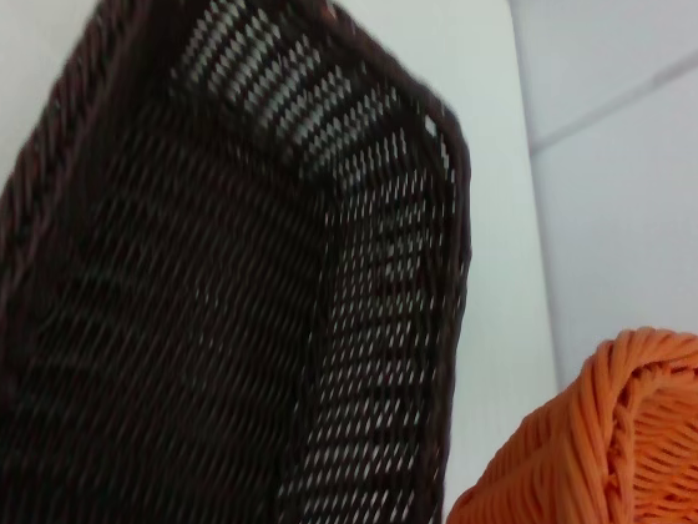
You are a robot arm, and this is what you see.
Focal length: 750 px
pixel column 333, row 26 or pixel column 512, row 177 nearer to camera Pixel column 333, row 26.
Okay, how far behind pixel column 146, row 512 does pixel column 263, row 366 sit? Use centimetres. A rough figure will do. 6 cm.
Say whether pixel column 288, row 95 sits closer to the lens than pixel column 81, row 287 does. Nope.
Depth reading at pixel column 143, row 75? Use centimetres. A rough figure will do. 37 cm.
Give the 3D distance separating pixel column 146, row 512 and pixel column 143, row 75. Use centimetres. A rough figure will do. 20 cm.
